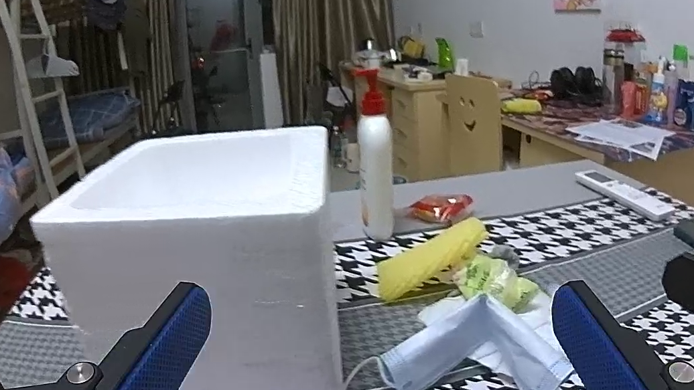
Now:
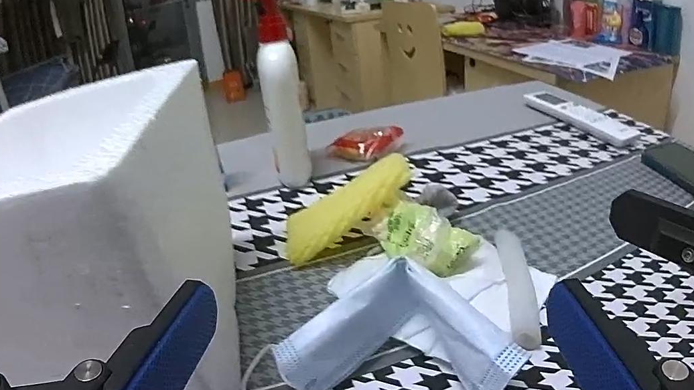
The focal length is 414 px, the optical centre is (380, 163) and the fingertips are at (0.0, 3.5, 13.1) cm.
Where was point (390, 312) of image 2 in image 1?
[468, 336]
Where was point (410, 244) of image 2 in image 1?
[485, 288]
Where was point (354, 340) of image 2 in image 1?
[444, 354]
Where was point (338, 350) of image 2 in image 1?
[432, 359]
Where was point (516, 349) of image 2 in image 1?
[565, 363]
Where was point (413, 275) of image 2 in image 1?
[492, 307]
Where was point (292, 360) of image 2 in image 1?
[398, 364]
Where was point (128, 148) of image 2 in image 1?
[321, 191]
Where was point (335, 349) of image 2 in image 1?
[431, 358]
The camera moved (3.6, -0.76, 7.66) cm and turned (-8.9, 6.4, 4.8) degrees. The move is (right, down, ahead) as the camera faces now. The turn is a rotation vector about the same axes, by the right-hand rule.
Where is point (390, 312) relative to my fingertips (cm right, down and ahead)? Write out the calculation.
Same point in image 1: (468, 336)
Lens distortion: too large to triangulate
Depth by eye ≈ 22.0 cm
Right of the camera ≈ 0.5 cm
Down from the camera ≈ 8.3 cm
Offset = (right, down, depth) - fingertips = (0.5, 8.3, 22.0) - (0.0, 3.5, 13.1) = (0.5, 4.8, 8.9) cm
Between the fingers? no
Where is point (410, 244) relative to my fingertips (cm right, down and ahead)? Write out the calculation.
Same point in image 1: (485, 288)
Lens distortion: too large to triangulate
Depth by eye ≈ 26.2 cm
Right of the camera = (x - centre x) · depth / focal length = (410 - 380) · 26.2 / 414 = 1.9 cm
Down from the camera = (y - centre y) · depth / focal length = (244 - 163) · 26.2 / 414 = 5.1 cm
Offset = (right, down, depth) - fingertips = (1.9, 5.1, 26.2) - (0.0, 3.5, 13.1) = (1.9, 1.6, 13.1) cm
Between the fingers? no
